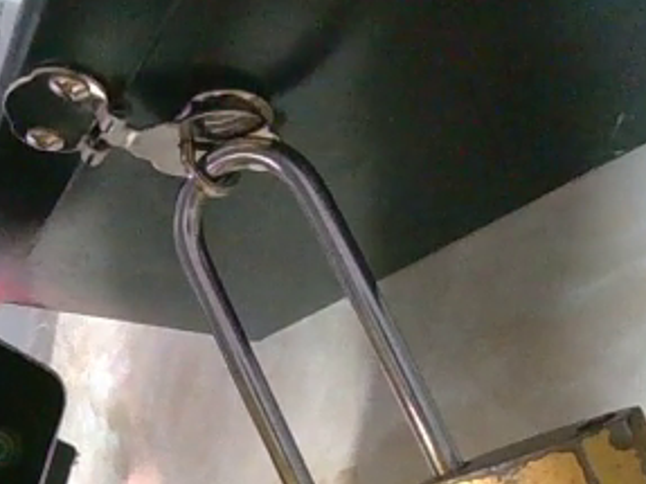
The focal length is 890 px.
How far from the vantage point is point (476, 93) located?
0.120m

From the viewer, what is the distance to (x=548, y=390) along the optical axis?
13.8 centimetres

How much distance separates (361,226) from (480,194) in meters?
0.023

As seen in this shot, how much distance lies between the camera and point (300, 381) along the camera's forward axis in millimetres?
216

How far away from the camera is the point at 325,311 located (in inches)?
8.36

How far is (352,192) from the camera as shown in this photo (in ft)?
0.487

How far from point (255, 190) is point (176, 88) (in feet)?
0.117

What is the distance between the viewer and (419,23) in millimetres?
106

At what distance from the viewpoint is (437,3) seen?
0.103 m

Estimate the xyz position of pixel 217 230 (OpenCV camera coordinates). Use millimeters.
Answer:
(-20, -2, 167)

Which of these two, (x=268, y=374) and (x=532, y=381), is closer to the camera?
(x=532, y=381)

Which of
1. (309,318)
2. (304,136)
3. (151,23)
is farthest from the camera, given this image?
(309,318)

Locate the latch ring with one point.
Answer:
(217, 118)

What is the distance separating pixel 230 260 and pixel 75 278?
0.035 meters

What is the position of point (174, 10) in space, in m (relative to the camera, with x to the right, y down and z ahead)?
(-0.017, -0.025, 0.101)

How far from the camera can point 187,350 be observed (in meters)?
0.300

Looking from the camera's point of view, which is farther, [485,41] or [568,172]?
[568,172]

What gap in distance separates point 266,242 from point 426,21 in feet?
0.245
